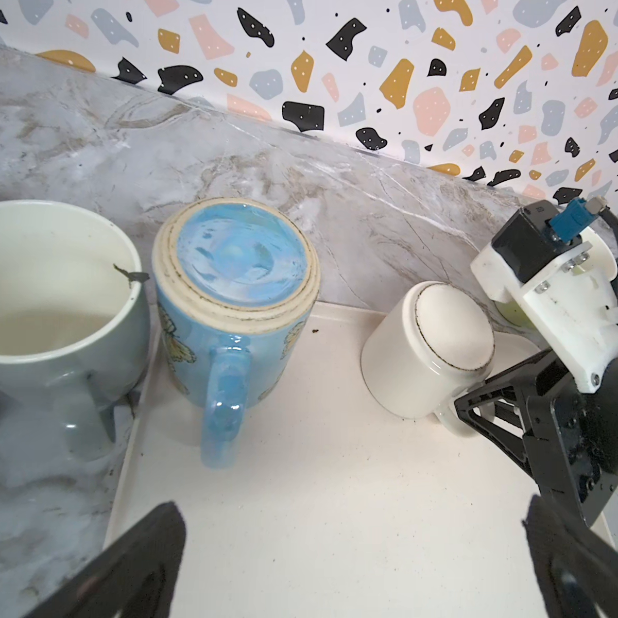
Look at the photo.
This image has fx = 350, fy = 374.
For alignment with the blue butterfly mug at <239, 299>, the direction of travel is left.
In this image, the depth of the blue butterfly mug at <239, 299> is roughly 16 centimeters.
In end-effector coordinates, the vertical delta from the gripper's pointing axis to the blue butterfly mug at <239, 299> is 2 centimeters up.
